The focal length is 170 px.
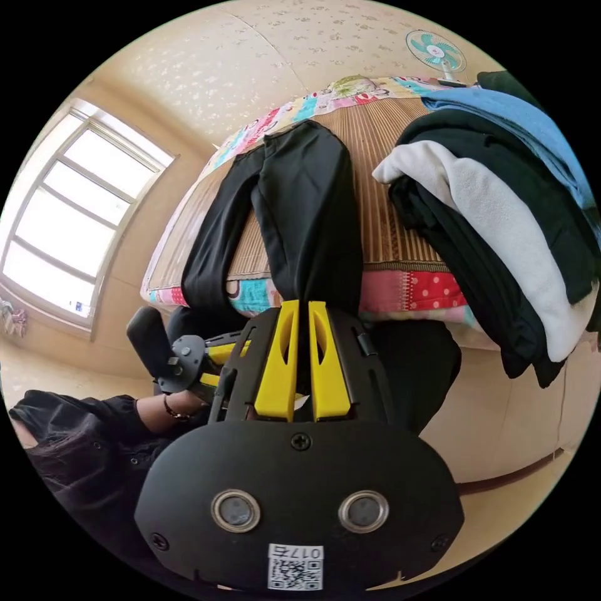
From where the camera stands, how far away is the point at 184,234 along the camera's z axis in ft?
2.075

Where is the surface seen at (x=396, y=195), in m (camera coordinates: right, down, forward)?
(0.138, -0.160, 0.197)

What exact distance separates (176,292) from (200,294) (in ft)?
0.505

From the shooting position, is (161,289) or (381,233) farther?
(161,289)

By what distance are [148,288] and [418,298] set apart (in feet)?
3.476

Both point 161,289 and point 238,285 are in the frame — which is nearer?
point 238,285

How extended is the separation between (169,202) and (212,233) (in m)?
1.430

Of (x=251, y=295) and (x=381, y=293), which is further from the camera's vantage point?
(x=251, y=295)

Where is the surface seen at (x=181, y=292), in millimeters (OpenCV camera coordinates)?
(-359, -46, 455)

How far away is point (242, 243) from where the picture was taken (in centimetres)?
36.6

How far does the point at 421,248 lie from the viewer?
19.9 cm

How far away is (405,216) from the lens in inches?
7.61

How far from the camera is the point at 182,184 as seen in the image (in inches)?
48.18

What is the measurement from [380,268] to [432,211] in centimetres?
10.2

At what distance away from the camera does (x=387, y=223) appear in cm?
22.7

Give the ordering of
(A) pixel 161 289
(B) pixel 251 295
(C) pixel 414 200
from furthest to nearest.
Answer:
1. (A) pixel 161 289
2. (B) pixel 251 295
3. (C) pixel 414 200

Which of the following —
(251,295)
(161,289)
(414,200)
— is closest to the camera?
(414,200)

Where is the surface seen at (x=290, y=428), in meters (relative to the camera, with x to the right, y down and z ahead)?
(-0.003, 0.040, 0.050)

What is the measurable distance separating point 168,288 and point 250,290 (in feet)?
1.391

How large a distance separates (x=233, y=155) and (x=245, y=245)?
88.2 cm

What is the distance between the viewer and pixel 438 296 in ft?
0.605

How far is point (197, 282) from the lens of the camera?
40.3 cm

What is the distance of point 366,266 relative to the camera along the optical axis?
0.228 meters
